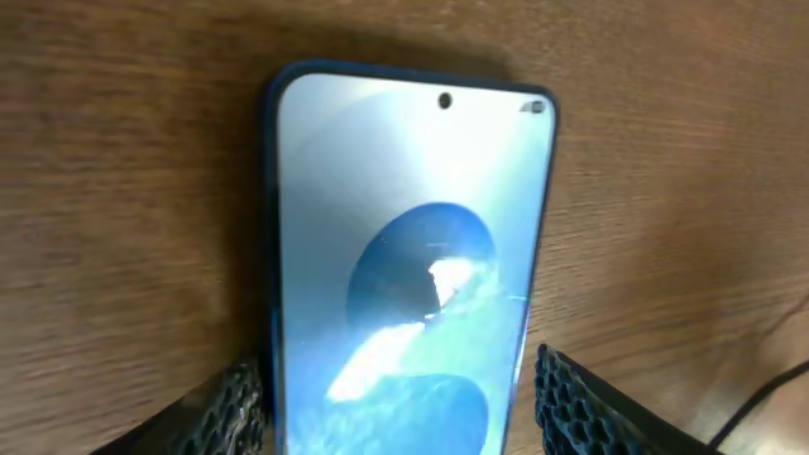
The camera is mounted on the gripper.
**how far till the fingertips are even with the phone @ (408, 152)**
0.7 cm

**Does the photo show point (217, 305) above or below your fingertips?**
above

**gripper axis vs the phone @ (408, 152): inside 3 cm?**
no

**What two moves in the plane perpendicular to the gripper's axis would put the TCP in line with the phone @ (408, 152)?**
0.2 cm right, 5.1 cm up

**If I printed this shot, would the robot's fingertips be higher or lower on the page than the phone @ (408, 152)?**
lower

